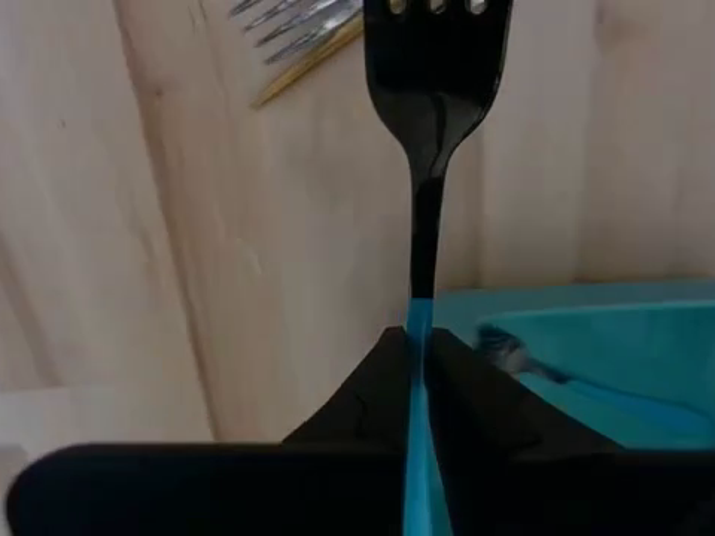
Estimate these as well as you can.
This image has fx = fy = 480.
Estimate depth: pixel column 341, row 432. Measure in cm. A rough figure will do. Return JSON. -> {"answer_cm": 6}
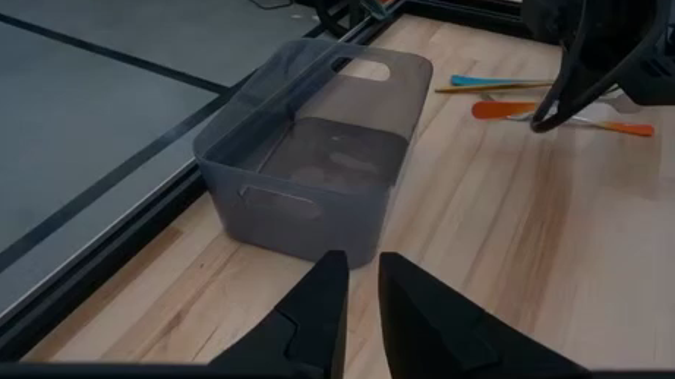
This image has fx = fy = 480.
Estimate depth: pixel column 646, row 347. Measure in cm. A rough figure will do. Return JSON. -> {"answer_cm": 30}
